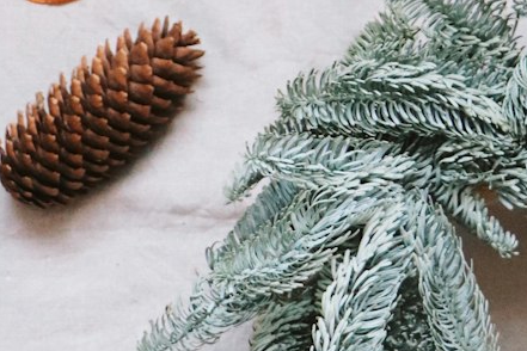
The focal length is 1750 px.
**Camera distance of the pine cone seen at (x=99, y=115)?**
~84.4 centimetres

**What's the depth to the spot at pixel (x=446, y=6)?**
~79.8 centimetres

**Say the depth of the evergreen wreath.**
~78.2 centimetres

